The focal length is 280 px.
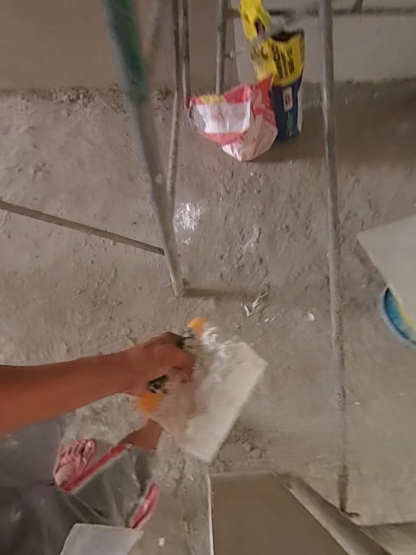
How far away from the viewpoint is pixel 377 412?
1071 millimetres

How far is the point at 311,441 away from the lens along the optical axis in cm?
105.2

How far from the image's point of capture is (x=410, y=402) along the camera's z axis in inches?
43.12

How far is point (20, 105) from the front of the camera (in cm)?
172.2

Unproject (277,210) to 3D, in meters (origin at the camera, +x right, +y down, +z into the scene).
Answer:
(0.339, -0.331, 1.382)

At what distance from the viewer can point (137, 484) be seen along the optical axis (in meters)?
0.593

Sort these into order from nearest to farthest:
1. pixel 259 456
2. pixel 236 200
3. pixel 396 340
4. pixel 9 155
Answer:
1. pixel 259 456
2. pixel 396 340
3. pixel 236 200
4. pixel 9 155

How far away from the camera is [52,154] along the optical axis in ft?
5.190

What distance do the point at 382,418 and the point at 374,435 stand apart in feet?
0.220

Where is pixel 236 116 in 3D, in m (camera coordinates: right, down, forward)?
(0.125, -0.712, 1.233)

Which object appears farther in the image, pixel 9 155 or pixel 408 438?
pixel 9 155

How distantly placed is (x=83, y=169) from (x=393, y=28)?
5.641 feet

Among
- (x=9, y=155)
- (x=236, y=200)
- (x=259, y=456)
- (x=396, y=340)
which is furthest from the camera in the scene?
(x=9, y=155)

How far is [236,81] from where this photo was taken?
4.642ft

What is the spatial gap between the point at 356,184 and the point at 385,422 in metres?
1.095

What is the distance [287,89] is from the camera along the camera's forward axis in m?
1.276

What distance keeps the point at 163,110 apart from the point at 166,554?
80.70 inches

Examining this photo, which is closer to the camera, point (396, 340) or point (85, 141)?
point (396, 340)

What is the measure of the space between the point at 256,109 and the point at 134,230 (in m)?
0.796

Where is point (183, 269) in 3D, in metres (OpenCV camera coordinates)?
(-0.108, -0.039, 1.266)

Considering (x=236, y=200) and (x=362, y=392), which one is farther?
(x=236, y=200)

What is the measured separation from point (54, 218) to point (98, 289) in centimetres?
55.8

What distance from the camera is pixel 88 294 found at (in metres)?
1.252
